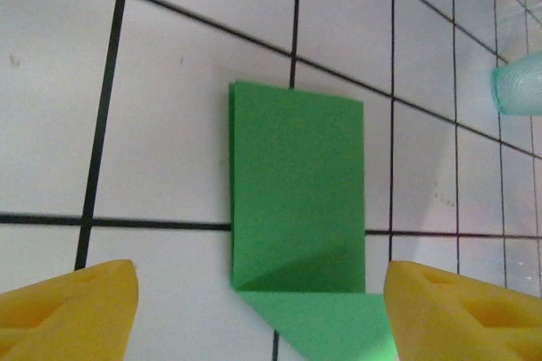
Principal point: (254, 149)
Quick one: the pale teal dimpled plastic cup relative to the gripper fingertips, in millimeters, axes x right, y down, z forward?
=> [264, -103, 259]
